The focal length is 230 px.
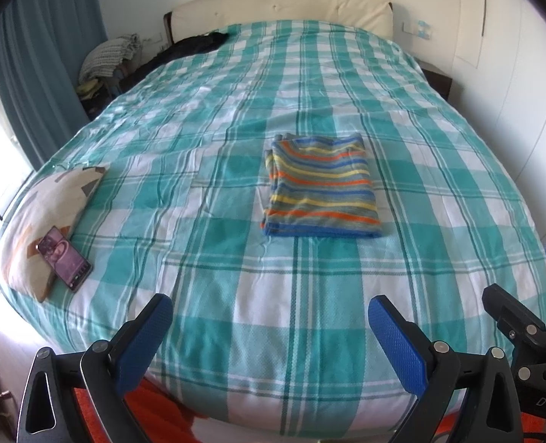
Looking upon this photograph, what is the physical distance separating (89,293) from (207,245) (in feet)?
0.807

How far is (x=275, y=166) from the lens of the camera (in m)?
0.420

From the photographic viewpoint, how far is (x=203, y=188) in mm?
436

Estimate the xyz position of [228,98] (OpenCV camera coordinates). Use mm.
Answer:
(-148, -419, 712)

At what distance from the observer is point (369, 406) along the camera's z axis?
0.669 ft

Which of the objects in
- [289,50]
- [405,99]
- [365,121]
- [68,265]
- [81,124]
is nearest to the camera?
[68,265]

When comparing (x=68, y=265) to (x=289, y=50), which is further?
(x=289, y=50)

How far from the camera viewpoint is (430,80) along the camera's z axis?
3.692 feet

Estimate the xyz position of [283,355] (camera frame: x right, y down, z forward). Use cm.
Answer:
(1.3, 16.4, 25.3)

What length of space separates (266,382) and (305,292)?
0.427 feet

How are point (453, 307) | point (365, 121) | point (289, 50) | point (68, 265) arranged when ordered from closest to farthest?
point (453, 307)
point (68, 265)
point (365, 121)
point (289, 50)

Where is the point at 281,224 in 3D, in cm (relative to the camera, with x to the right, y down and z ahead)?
(1.3, 0.4, 35.0)

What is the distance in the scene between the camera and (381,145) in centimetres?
47.8

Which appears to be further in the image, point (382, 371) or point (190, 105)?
point (190, 105)

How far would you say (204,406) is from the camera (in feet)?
0.773

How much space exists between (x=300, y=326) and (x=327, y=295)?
2.16 inches

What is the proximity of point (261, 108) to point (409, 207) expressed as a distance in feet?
1.576

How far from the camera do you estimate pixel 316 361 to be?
0.245 m

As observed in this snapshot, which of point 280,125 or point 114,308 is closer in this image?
point 114,308

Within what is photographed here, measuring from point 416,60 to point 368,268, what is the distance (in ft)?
6.147

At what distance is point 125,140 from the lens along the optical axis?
0.603 meters

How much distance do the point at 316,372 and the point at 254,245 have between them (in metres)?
0.202

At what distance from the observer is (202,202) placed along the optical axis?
41.3 cm
